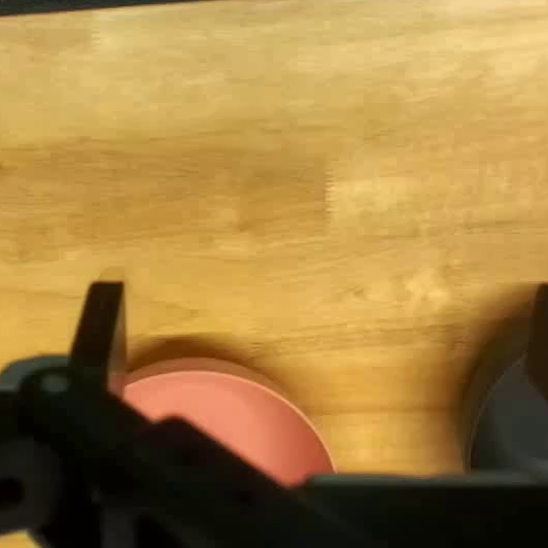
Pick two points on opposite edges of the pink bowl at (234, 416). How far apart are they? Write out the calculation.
Real size ≈ 12.1 cm
Edge pixels: (147, 368), (330, 457)
Apparent size = √((330 - 147)² + (457 - 368)²) = 203 px
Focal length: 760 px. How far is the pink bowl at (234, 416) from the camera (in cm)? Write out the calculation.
Distance from the camera = focal length · real size / apparent size = 760 · 12.1 / 203 = 45.3 cm
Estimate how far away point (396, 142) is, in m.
0.450
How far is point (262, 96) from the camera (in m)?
0.445
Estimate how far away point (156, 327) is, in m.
0.483
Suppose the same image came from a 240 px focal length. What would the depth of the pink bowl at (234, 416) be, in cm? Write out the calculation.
Distance from the camera = focal length · real size / apparent size = 240 · 12.1 / 203 = 14.3 cm
